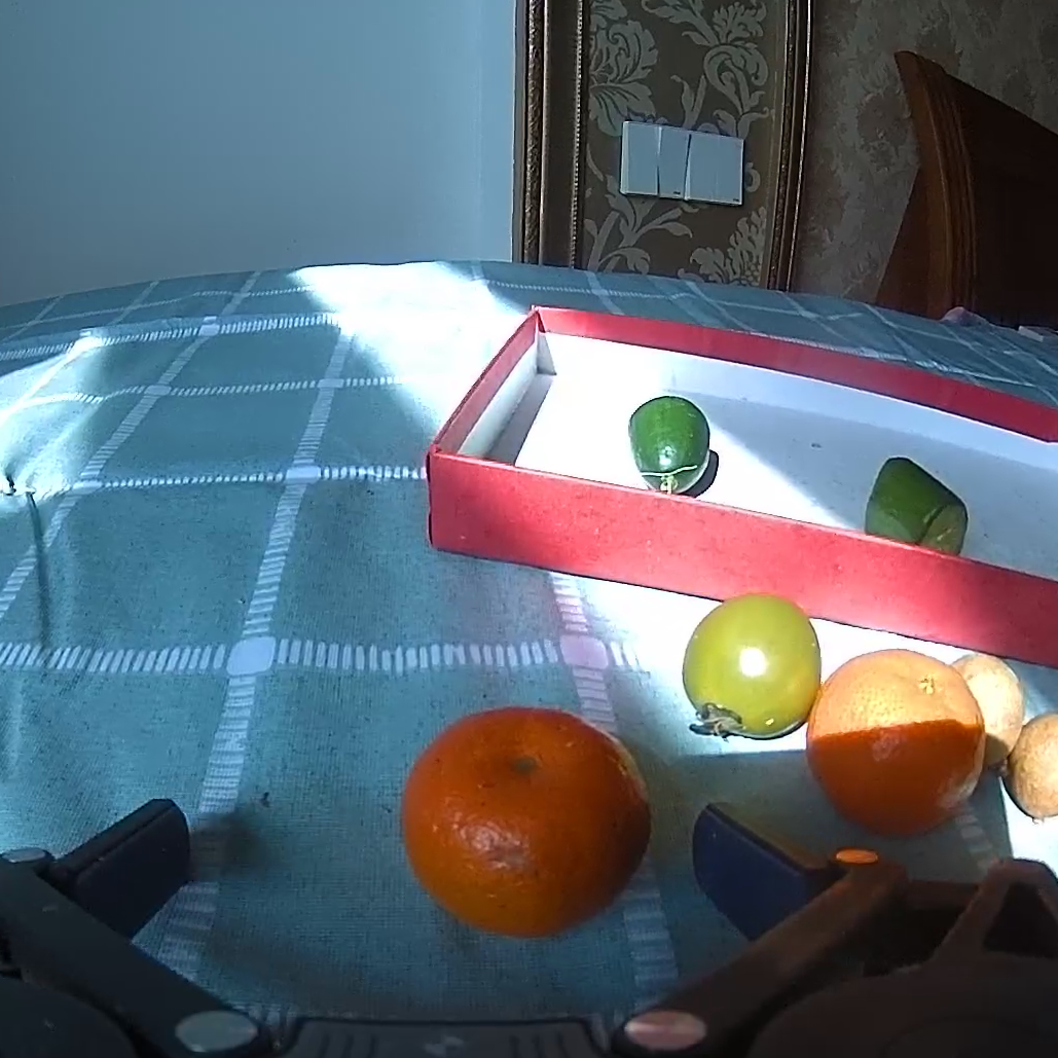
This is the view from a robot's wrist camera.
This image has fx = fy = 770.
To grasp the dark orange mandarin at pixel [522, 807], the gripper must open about 0.045 m.
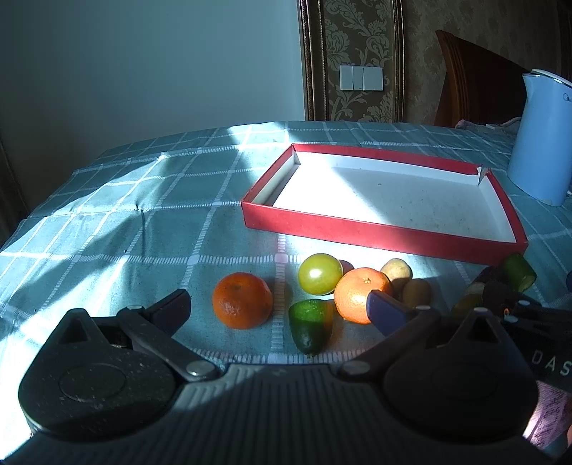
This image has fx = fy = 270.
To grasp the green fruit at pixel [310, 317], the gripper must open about 0.029 m.
